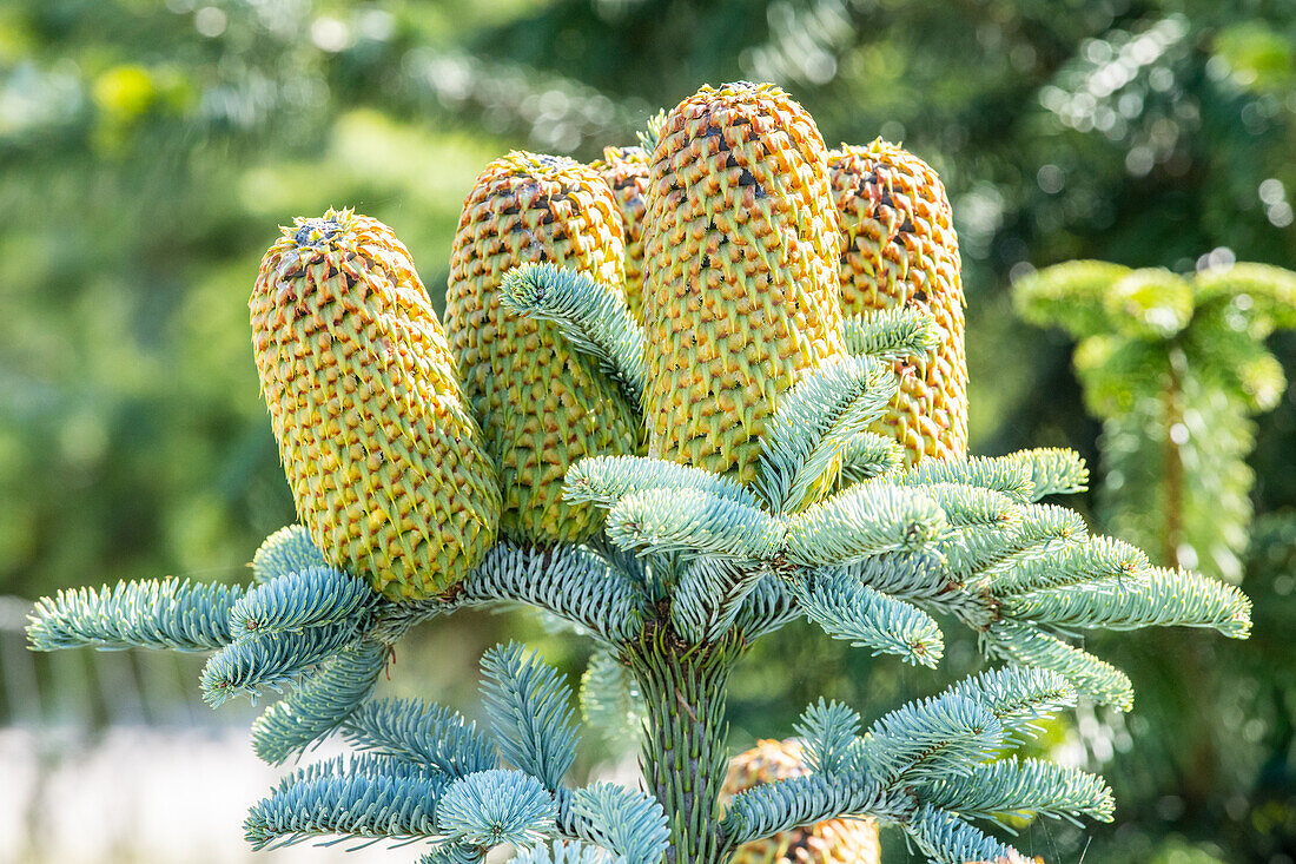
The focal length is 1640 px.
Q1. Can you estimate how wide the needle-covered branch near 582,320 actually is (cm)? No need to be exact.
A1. 2

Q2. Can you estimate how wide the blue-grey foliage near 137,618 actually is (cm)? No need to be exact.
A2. 2

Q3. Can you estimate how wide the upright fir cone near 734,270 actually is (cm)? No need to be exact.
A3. 6

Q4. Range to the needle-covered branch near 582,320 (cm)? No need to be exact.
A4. 54

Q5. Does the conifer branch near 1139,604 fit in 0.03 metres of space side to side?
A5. Yep.

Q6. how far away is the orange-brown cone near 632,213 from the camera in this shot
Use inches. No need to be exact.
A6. 24

